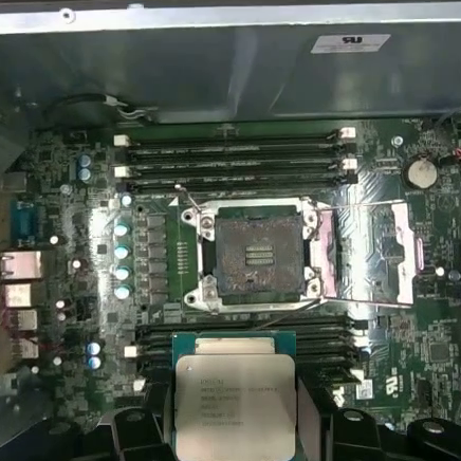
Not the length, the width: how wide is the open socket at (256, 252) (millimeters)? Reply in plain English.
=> It measures about 92 millimeters.
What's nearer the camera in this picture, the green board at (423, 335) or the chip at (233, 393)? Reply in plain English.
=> The nearer one is the chip.
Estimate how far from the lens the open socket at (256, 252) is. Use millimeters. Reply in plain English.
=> 282 millimeters, roughly.
